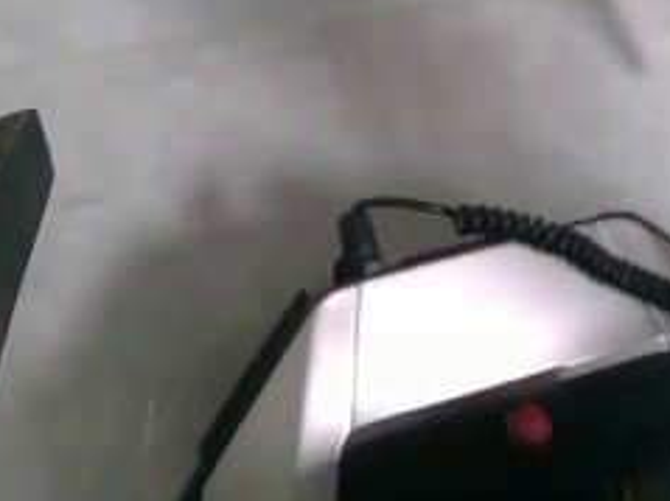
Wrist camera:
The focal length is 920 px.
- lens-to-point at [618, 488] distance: 60.2 cm
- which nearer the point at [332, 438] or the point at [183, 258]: the point at [332, 438]
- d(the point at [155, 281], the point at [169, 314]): 3.1 cm
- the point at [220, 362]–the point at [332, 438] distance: 26.0 cm
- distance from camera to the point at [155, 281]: 79.1 cm
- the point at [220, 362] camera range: 79.7 cm
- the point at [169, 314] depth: 79.1 cm
